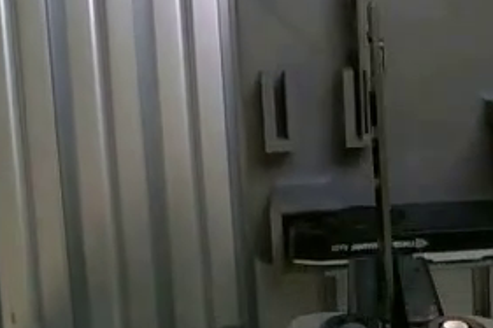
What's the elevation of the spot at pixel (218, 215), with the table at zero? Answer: 0.0cm
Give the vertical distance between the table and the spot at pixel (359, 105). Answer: 1.7cm
